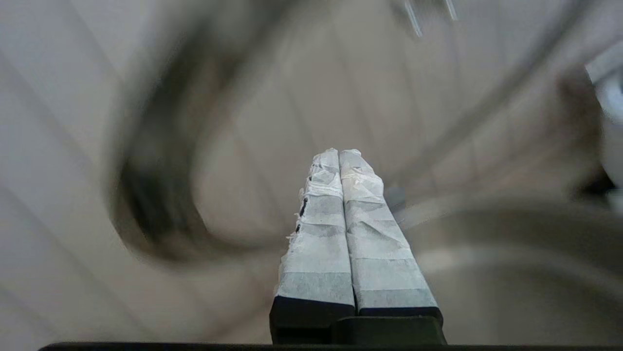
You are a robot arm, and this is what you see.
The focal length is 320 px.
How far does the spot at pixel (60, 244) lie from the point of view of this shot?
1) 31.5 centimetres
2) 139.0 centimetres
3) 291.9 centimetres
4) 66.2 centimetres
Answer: 1
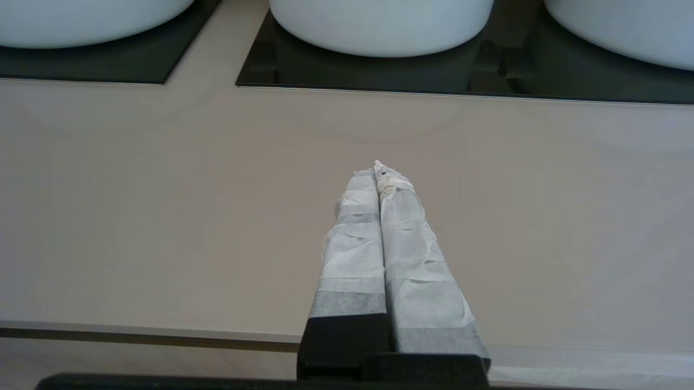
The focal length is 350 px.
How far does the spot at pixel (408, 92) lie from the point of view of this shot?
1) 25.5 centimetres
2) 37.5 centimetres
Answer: 2
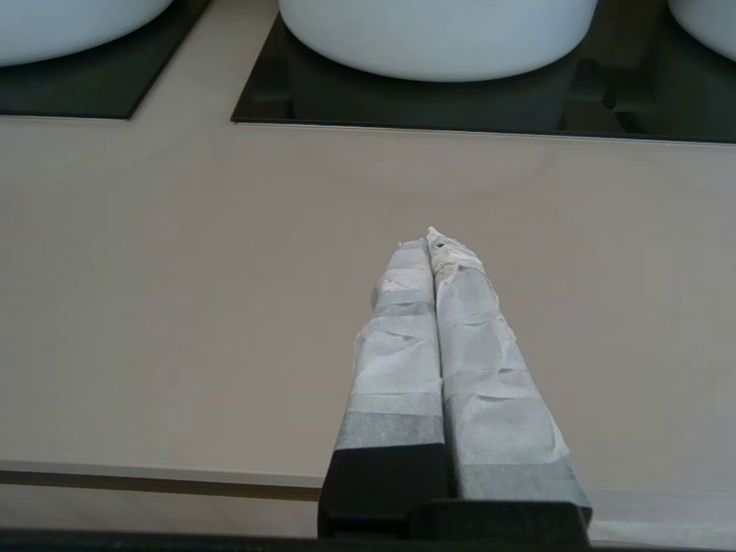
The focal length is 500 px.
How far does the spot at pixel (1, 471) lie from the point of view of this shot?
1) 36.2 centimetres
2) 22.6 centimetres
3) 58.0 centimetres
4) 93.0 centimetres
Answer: 2
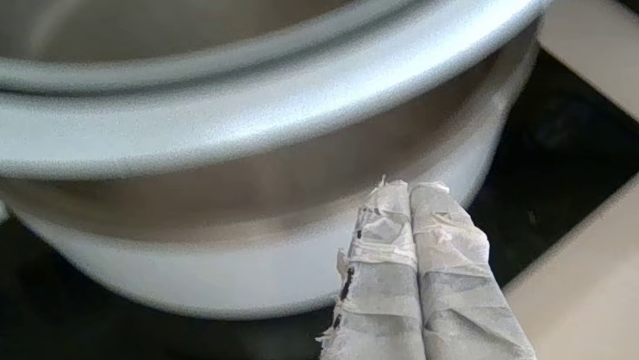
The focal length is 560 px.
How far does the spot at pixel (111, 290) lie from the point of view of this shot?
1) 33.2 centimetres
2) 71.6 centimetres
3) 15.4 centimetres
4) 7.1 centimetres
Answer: 1
